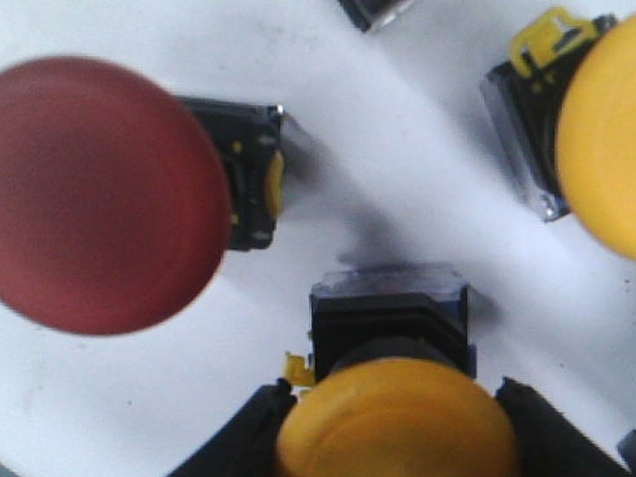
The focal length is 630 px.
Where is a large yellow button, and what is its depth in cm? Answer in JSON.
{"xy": [397, 471], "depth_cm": 9.6}
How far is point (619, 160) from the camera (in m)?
0.089
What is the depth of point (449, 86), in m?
0.155
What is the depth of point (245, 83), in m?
0.153
